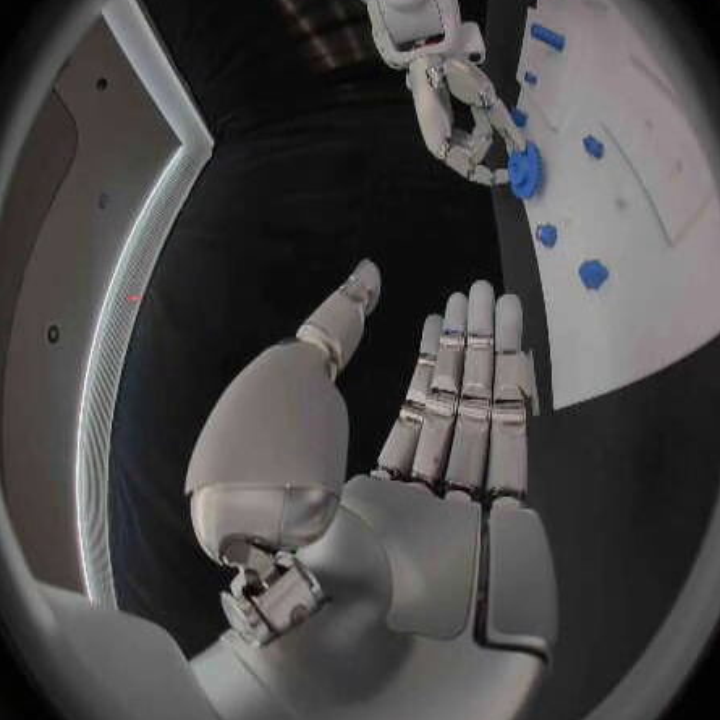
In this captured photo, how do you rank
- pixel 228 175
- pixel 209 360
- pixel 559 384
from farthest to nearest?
1. pixel 228 175
2. pixel 209 360
3. pixel 559 384

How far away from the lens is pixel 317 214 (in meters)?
0.869

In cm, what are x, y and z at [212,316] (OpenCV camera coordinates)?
(-61.6, -14.2, 79.6)

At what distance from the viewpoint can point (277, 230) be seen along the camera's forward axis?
87.5 cm

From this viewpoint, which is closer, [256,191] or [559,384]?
[559,384]

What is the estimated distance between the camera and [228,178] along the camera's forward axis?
1.039 meters

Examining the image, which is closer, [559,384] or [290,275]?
[559,384]

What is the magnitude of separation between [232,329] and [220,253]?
1.206 ft

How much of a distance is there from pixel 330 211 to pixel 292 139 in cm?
65.7

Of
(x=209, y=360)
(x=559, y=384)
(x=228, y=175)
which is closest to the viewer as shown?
(x=559, y=384)

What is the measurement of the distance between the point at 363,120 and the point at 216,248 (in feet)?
3.349

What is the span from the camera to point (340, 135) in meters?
0.996

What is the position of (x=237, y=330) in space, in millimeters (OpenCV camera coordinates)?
(-474, -87, 772)

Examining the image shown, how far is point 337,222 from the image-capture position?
844 mm

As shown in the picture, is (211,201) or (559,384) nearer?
(559,384)

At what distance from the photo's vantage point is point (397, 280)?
2.482 ft

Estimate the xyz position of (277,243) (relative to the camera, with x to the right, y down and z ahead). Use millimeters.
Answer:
(-355, -397, 857)

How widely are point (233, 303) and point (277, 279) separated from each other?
0.665ft

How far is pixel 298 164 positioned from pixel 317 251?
54.8 cm

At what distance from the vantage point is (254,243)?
87.2 centimetres

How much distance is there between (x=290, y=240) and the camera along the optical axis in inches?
33.54

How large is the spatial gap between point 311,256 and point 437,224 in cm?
51.6

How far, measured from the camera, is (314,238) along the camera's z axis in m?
0.839
